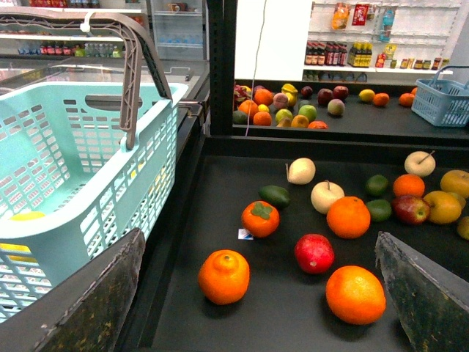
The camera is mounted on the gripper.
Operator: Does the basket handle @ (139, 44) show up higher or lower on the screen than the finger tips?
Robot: higher
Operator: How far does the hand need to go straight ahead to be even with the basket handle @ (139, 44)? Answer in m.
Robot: 0.241
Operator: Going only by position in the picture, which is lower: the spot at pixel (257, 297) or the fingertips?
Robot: the spot at pixel (257, 297)
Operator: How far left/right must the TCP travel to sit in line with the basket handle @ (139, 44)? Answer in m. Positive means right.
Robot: -0.103
